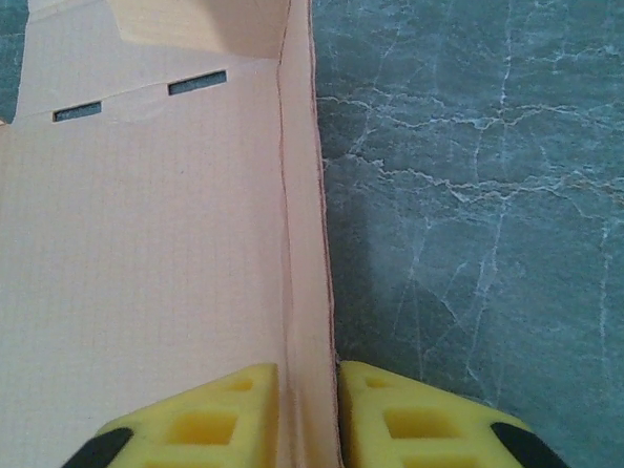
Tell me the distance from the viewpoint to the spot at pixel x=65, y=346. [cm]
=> Approximately 11.8 centimeters.
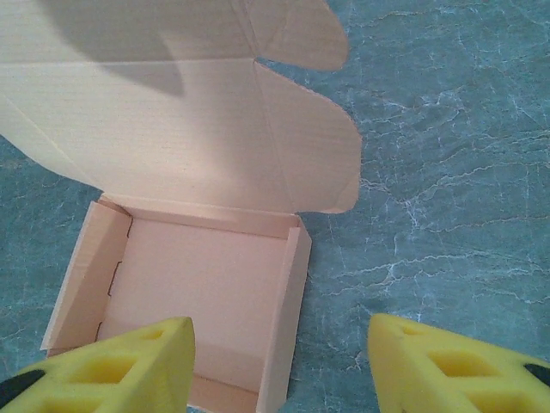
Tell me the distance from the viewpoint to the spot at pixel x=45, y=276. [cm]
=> Approximately 27.5 centimeters.
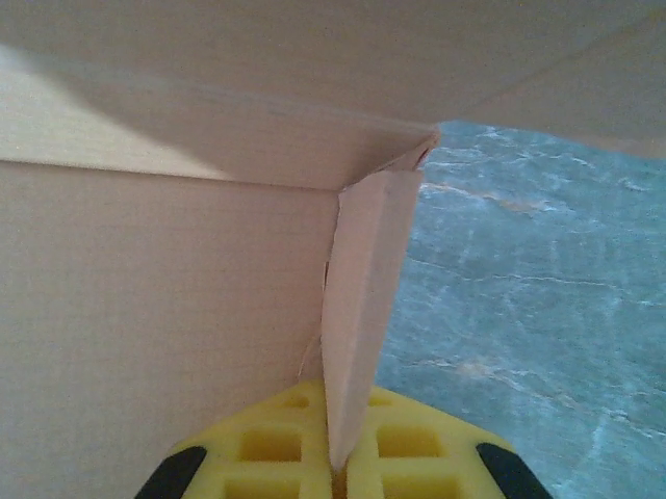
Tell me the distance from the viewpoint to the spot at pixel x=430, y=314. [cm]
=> Approximately 22.8 centimeters.
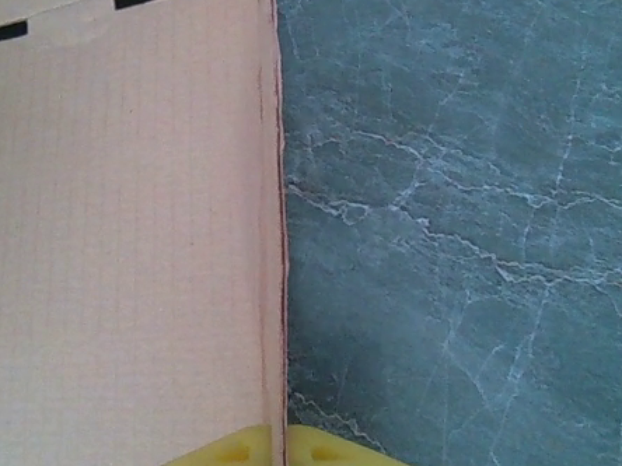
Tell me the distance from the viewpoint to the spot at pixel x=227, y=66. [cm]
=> Approximately 13.0 centimeters.
